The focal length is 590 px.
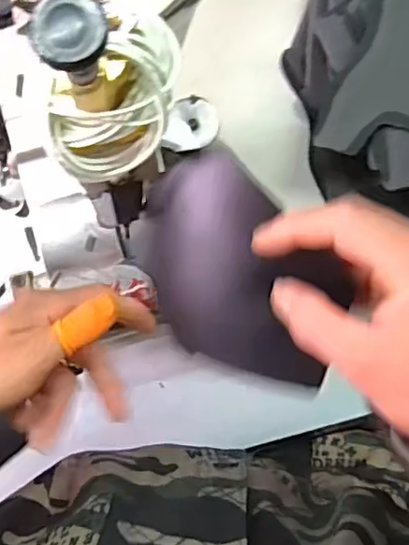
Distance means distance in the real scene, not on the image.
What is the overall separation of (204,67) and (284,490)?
11.71 inches

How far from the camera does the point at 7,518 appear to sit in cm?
43.0

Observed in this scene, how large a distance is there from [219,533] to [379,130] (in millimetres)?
256

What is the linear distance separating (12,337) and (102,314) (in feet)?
0.17

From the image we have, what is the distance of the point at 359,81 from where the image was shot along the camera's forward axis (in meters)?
0.36

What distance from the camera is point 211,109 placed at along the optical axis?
1.290ft

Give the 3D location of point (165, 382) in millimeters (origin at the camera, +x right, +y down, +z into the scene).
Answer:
(-37, 100, 530)

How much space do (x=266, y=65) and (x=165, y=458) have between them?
0.939 feet

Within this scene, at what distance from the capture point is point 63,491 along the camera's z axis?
437mm

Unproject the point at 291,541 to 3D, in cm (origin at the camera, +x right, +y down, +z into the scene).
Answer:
(5.2, 16.8, 37.2)

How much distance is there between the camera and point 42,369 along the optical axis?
311 millimetres

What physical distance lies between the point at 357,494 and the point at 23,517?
0.24 metres

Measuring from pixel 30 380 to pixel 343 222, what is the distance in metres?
0.18

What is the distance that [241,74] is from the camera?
1.298 feet

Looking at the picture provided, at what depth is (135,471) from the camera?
41.3cm

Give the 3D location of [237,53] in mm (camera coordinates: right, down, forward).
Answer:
(20, -144, 395)

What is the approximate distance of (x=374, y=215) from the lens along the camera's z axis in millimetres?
250

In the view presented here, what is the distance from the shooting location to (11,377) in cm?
30.2
